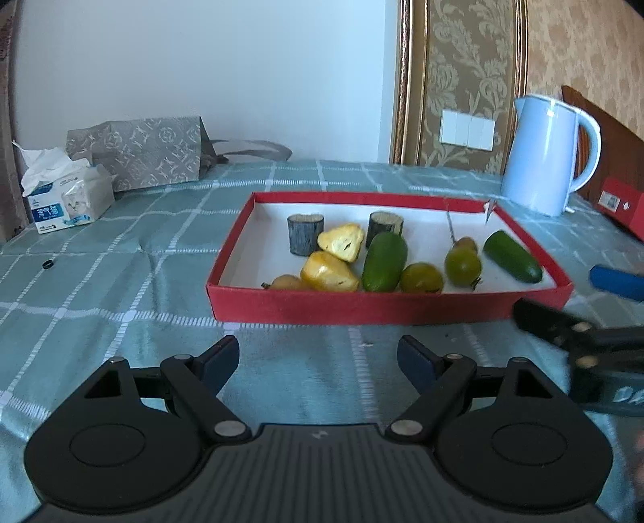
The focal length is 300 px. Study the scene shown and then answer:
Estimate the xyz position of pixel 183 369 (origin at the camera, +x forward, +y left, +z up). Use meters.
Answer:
(0.084, 0.043, -0.032)

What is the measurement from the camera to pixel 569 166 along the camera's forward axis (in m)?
0.414

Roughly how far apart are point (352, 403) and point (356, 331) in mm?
60

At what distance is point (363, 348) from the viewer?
19.7cm

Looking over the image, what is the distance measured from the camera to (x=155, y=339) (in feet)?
0.620

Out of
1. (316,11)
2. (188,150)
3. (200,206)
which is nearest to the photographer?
(200,206)

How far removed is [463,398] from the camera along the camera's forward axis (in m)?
0.078

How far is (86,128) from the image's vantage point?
392mm

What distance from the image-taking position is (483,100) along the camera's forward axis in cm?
62.8

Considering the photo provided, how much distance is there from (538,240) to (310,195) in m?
0.336

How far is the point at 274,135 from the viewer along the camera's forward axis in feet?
2.400

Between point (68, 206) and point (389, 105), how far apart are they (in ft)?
2.328

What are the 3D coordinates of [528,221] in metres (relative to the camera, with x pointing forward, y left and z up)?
(0.417, -0.355, 0.078)

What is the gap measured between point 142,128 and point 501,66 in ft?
2.871

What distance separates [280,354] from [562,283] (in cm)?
26.3

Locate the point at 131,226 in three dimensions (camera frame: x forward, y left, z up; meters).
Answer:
(0.344, 0.251, 0.055)

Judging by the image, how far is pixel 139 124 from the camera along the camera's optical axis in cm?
41.0

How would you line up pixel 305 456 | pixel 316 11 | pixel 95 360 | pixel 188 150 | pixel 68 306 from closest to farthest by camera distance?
pixel 305 456
pixel 95 360
pixel 68 306
pixel 188 150
pixel 316 11

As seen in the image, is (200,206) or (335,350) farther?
(200,206)

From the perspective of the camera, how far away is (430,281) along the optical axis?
21.6cm

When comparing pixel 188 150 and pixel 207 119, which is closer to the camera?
pixel 188 150

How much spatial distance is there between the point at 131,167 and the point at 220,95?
357mm
